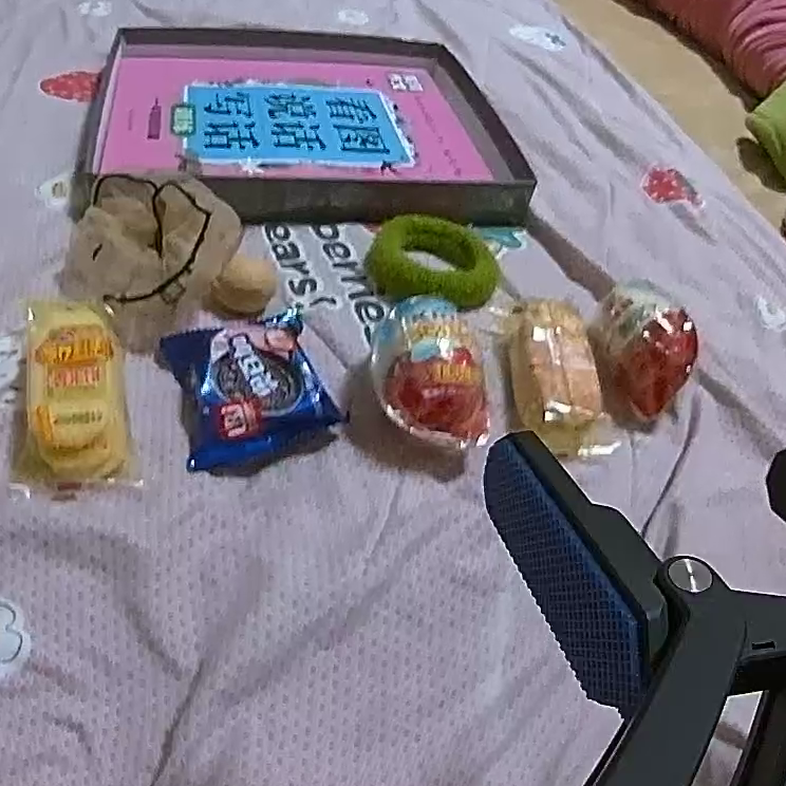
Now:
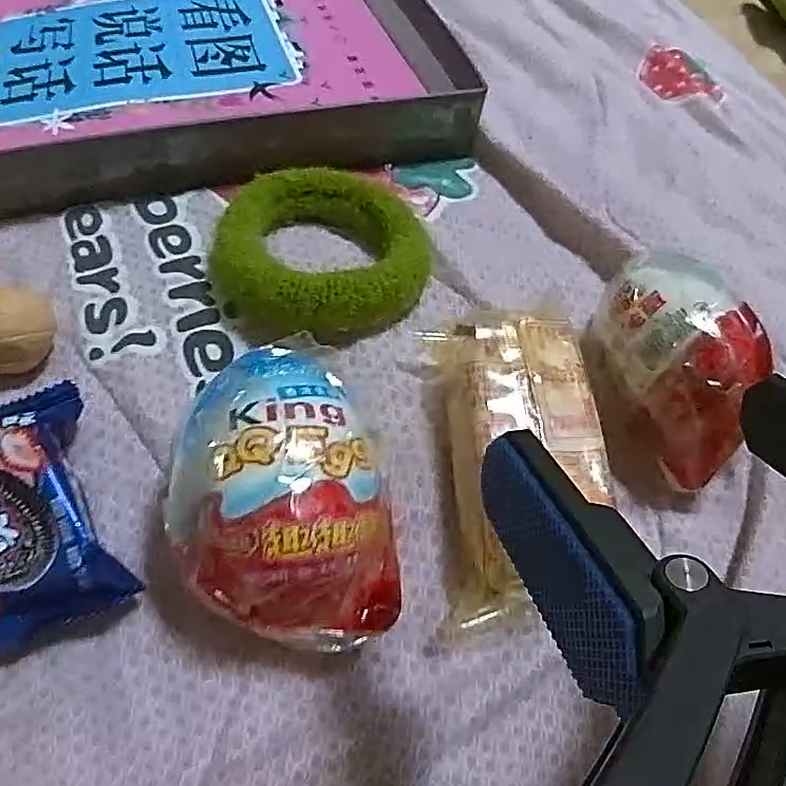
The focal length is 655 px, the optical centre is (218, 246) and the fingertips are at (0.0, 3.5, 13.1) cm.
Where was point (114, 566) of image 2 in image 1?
[332, 406]
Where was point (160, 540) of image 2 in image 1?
[361, 390]
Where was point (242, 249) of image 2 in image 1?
[392, 254]
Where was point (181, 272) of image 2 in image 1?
[346, 268]
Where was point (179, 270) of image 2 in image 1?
[345, 268]
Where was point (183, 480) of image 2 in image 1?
[383, 350]
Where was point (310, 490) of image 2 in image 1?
[454, 350]
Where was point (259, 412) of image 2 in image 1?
[428, 315]
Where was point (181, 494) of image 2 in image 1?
[382, 358]
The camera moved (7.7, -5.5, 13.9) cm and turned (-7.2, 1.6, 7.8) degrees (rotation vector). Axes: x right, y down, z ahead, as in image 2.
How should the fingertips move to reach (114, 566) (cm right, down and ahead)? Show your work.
Same point in image 1: (332, 406)
Lens distortion: too large to triangulate
Estimated depth ≈ 15.3 cm
Right of the camera ≈ -2.7 cm
Down from the camera ≈ 8.3 cm
From the fingertips = (right, down, depth) - fingertips = (-2.7, 8.3, 15.3) - (0.0, 3.5, 13.1) = (-2.7, 4.8, 2.2) cm
If I closed now, would that point be between the fingertips? no
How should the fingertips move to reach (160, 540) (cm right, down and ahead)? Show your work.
Same point in image 1: (361, 390)
Lens distortion: significant, but it mostly cancels in the depth
Corrected for the turn = (361, 390) rotated by (7.2, -1.6, -7.8) degrees = (352, 286)
Parallax in y = 286 - 540 = -254 px
Pixels from centre = 286 - 246 = 40 px
Depth = (focal length · move down - pixels from centre · move ahead) / parallax = (655 · (-5.5) - 40 · 13.9) / (-254) = (-3602.5 - 556) / (-254) = -4158.5 / (-254) = 16.4 cm
Right of the camera ≈ -1.6 cm
Down from the camera ≈ 8.0 cm
From the fingertips = (right, down, depth) - fingertips = (-1.6, 8.0, 16.4) - (0.0, 3.5, 13.1) = (-1.6, 4.5, 3.3) cm
If I closed now, would that point be between the fingertips? no
